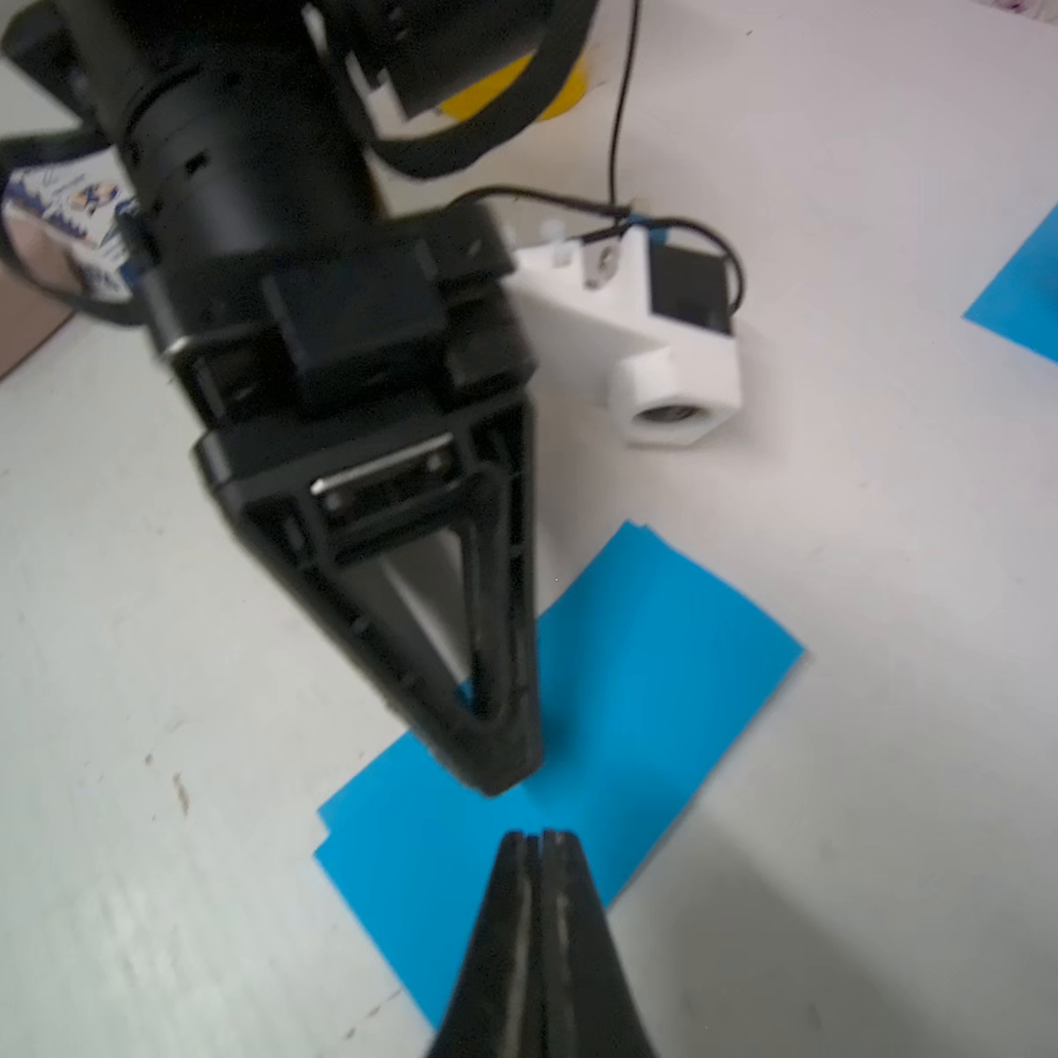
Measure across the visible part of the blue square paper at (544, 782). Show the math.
Physical size ≈ 12.5 cm
Edge pixels: (373, 941), (744, 597)
Size in pixels = sqrt((744 - 373)^2 + (941 - 597)^2) = 506 px
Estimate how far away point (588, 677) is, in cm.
16.3
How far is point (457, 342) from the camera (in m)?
0.119
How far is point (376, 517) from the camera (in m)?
0.120
